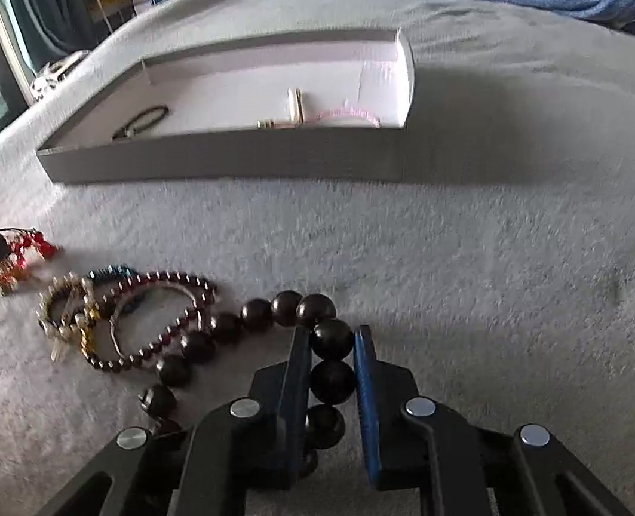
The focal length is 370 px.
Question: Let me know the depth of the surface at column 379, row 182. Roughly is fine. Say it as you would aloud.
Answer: Twenty-one centimetres.

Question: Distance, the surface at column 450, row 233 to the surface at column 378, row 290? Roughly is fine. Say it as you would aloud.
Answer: Five centimetres.

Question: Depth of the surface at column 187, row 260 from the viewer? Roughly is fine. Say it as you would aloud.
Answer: Nineteen centimetres.

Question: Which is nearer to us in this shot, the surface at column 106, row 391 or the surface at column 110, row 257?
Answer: The surface at column 106, row 391.

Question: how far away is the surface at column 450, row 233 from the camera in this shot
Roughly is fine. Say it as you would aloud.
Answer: Eighteen centimetres.

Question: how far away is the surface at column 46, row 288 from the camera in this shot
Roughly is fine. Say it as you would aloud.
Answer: Nineteen centimetres.

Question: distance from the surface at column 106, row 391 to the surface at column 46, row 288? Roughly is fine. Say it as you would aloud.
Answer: Ten centimetres.

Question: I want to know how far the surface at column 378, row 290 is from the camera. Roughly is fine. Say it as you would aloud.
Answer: Sixteen centimetres.

